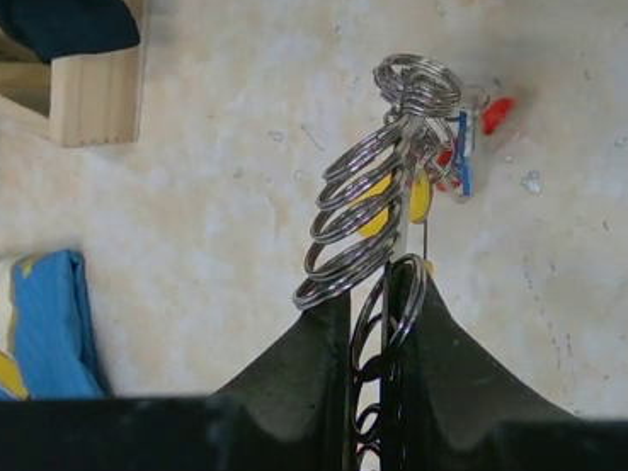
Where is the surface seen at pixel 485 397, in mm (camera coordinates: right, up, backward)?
(20, -19, -78)

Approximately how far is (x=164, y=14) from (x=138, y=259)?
162 millimetres

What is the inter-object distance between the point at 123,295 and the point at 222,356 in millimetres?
102

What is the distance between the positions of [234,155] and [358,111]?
0.093m

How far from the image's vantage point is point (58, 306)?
0.494 metres

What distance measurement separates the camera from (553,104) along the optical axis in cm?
25.2

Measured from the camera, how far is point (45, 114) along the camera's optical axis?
413 mm

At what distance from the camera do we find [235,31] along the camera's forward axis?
0.362 m

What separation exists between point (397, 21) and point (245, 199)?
0.453 ft

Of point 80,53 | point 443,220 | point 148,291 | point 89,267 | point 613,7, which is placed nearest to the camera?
point 613,7

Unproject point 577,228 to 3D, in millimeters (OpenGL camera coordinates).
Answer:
(105, 3, -256)

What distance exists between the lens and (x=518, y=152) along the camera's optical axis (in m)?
0.266

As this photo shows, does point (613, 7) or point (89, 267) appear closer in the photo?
point (613, 7)

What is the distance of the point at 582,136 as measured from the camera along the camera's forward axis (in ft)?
0.811

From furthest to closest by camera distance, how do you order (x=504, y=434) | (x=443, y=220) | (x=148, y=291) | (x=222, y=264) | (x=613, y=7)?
(x=148, y=291) > (x=222, y=264) > (x=443, y=220) > (x=613, y=7) > (x=504, y=434)

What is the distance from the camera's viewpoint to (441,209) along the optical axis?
29.6 cm

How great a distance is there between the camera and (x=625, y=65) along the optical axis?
231mm

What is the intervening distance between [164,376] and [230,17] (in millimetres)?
243

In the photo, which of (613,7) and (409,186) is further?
(613,7)

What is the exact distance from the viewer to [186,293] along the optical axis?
1.418 ft

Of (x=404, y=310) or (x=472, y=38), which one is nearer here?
(x=404, y=310)

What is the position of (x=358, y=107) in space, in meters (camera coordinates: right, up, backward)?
(0.021, 0.061, -0.316)

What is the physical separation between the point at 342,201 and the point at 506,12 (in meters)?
0.172
